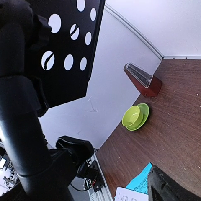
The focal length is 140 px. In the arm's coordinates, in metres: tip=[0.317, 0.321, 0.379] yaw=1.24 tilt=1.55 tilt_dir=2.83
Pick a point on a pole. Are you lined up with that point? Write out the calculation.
Pole: pixel (21, 121)
Going straight down, the gripper lands at: (96, 175)
Error right in the picture: about 0.026 m (measured in the arm's xy plane; from this camera angle, the point appears left of the landing spot)
Error up in the picture: about -0.017 m (measured in the arm's xy plane; from this camera angle, the point appears above the landing spot)
Picture right, in the arm's axes = (cos(yaw), sin(yaw)) = (cos(1.24), sin(1.24)) = (0.325, 0.946)
Picture up, in the arm's axes = (-sin(yaw), cos(yaw)) = (-0.946, 0.325)
Move = error right * picture right + error up * picture up = 0.026 * (0.325, 0.946) + (-0.017) * (-0.946, 0.325) = (0.025, 0.019) m
Target = tip + move = (0.317, 0.321) + (0.025, 0.019) = (0.342, 0.340) m
Length of the move = sqrt(0.025^2 + 0.019^2) = 0.031 m
Lined up (within 0.02 m)? 0.031 >= 0.02, so no
